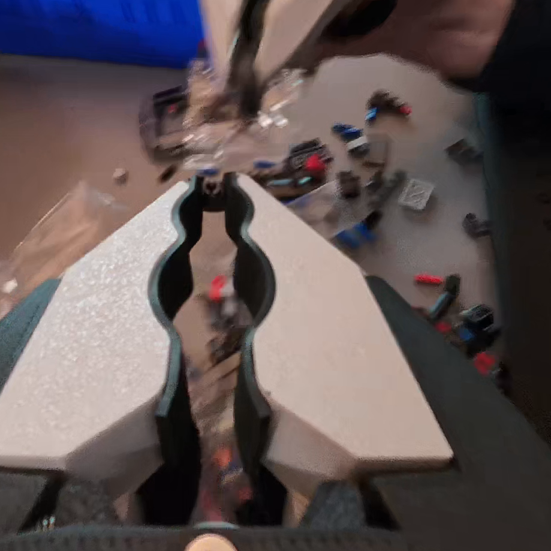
closest to cam between the surface at (346,142) and the surface at (419,422)?
A) the surface at (346,142)
B) the surface at (419,422)

B

Tell me if the surface at (299,256) is farther away than the surface at (404,383).
A) Yes
B) No

A

does the surface at (405,306) sit closer to the lens than the surface at (214,435) does
A) Yes
B) No

A

What distance separates the surface at (347,409) from the camera?
A) 0.073 meters
B) 0.143 meters

A

